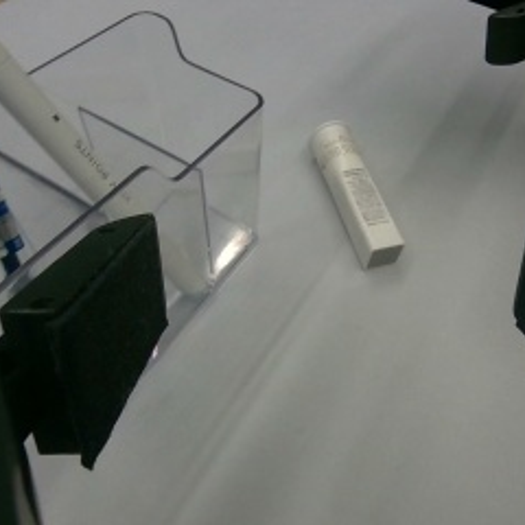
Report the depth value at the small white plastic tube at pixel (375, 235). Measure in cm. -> Estimated at 23.9 centimetres.
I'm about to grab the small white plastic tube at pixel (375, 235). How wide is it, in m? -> Roughly 0.023 metres.
